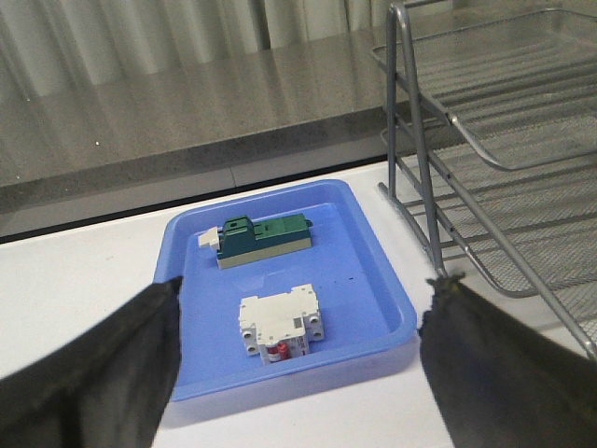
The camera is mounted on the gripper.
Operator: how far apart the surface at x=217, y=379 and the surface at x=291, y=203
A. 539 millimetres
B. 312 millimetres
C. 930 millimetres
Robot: B.
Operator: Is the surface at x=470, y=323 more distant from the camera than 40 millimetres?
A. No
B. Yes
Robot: B.
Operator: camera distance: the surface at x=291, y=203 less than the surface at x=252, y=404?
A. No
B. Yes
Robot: A.
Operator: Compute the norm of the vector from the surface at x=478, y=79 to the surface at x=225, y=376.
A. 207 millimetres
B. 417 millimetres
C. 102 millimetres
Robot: B.
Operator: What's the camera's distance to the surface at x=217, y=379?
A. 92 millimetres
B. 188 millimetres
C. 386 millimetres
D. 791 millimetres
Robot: C.
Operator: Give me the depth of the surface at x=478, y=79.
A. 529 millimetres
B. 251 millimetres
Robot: A.
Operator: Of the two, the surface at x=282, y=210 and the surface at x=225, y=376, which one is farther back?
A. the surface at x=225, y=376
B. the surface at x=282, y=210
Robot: B.
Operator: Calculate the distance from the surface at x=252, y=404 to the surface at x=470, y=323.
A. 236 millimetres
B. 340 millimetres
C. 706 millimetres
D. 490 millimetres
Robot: B.
